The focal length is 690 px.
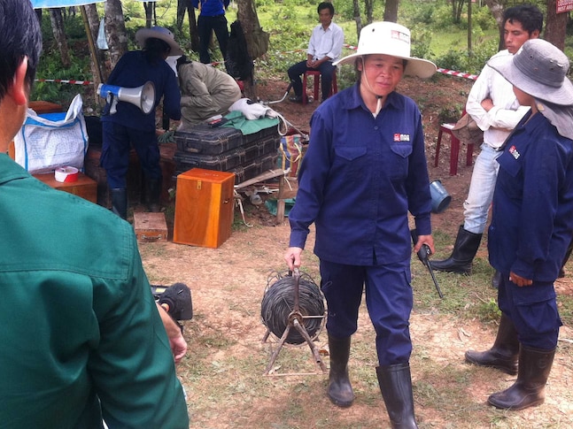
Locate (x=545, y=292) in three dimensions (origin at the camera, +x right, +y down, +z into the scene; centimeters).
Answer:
(139, 42, 364)

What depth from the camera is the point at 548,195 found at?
3.40m

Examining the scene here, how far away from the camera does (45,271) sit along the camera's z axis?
3.58ft

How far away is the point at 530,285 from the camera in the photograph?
11.9 feet

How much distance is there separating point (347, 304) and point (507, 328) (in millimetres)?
1199

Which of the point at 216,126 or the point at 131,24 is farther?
the point at 131,24

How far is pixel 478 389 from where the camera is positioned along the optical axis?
13.7ft

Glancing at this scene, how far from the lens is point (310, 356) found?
454 cm

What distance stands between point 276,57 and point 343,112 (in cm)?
1261

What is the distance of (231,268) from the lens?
239 inches

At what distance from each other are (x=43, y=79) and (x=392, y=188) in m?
9.72

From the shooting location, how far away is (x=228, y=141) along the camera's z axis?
6893 mm

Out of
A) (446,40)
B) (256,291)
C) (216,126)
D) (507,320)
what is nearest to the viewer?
(507,320)

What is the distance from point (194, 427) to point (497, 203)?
2.09m

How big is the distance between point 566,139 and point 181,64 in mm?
5296

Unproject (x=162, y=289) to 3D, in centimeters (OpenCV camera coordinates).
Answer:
(-81, 49, 457)

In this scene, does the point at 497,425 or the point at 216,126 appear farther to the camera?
the point at 216,126

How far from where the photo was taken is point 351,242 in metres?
3.47

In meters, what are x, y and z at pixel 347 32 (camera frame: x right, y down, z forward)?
(1.69, -5.05, 19.04)

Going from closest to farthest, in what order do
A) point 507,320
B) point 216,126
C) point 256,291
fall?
point 507,320 → point 256,291 → point 216,126

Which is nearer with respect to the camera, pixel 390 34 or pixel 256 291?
pixel 390 34

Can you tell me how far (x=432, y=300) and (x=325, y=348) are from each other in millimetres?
1146

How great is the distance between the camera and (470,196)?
5.67 meters
